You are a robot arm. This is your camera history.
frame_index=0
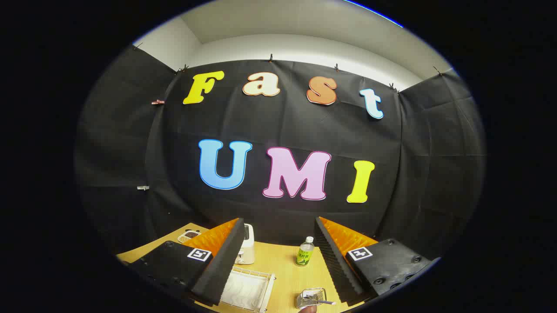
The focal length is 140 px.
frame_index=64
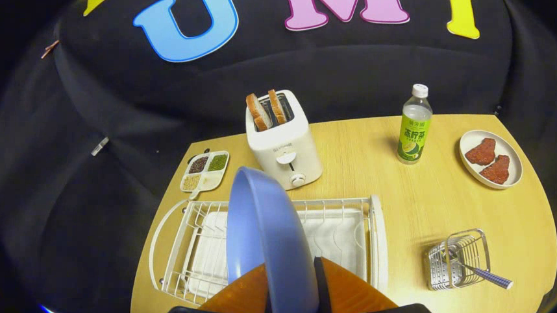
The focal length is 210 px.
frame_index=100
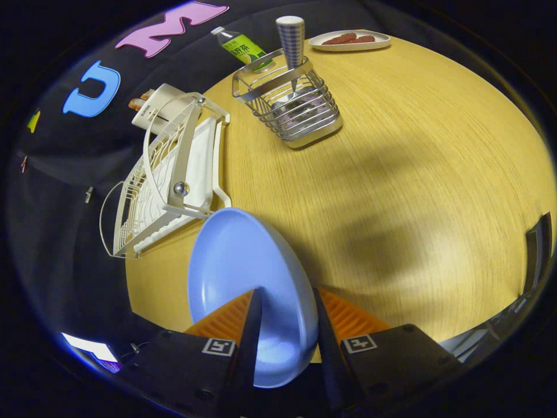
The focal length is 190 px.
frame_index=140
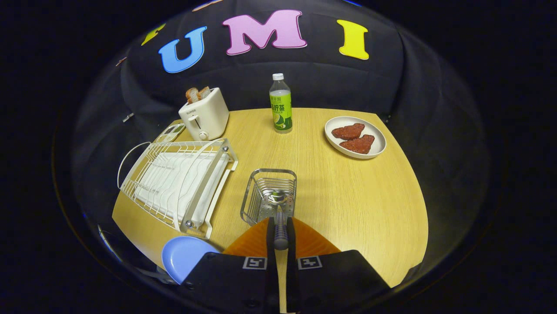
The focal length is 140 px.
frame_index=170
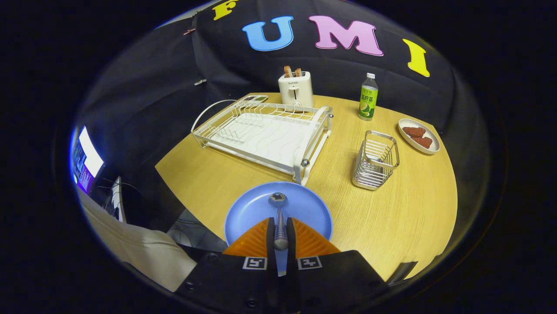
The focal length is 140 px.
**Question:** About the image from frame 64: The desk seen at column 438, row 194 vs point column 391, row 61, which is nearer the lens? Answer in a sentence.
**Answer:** The desk seen at column 438, row 194 is closer.

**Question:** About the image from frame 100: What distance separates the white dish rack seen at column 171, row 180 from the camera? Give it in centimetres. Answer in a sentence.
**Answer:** That's 16.4 cm.

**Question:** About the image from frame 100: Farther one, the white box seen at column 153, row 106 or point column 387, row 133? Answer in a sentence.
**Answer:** It's the white box seen at column 153, row 106.

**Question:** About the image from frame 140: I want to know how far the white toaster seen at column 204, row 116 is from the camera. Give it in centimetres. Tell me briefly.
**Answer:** 37.5 cm from the camera.

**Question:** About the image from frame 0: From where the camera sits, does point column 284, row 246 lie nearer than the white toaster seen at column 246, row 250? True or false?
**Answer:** False

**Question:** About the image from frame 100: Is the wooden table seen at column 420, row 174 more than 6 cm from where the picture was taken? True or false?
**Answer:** True

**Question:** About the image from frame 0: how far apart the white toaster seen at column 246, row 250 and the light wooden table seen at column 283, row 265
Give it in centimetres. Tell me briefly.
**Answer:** Straight line: 21.6 cm.

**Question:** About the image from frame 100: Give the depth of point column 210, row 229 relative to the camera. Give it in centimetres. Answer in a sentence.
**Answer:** The camera is 20.3 cm from point column 210, row 229.

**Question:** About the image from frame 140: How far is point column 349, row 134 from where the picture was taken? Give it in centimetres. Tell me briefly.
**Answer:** Approximately 39.2 cm.

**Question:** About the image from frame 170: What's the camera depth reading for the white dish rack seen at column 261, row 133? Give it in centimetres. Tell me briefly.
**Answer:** Approximately 45.0 cm.

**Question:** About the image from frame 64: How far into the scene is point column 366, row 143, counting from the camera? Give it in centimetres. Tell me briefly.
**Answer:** Somewhere near 51.3 cm.

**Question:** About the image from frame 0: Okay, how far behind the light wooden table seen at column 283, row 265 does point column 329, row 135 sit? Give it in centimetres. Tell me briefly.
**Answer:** 25.6 cm more distance.

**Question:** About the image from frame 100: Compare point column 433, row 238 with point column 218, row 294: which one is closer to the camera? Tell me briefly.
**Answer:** Point column 433, row 238, it seems.

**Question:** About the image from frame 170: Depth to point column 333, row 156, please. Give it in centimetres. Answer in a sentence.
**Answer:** It's roughly 35.6 cm from the lens.

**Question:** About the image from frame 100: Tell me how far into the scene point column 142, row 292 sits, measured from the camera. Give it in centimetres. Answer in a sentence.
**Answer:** Its depth is about 36.9 cm.

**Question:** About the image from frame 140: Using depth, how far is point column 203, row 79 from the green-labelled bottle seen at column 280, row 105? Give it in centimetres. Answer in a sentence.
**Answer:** I'd say 48.1 cm.

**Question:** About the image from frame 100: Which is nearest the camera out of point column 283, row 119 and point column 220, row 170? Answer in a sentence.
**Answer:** Point column 283, row 119 is the nearer one.

